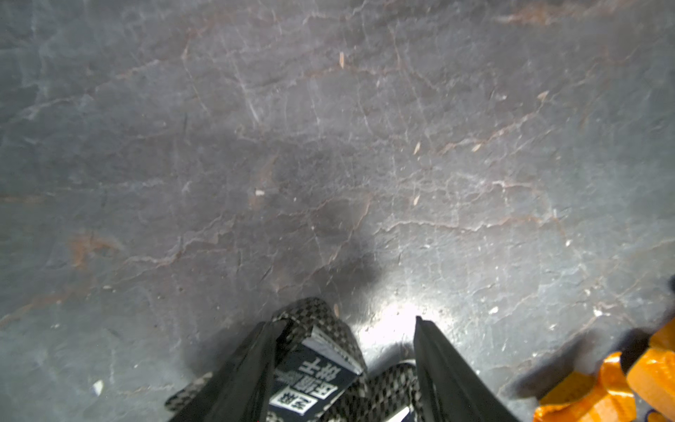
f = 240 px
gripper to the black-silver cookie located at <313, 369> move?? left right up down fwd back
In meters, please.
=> left 0.011, down 0.011, back 0.005
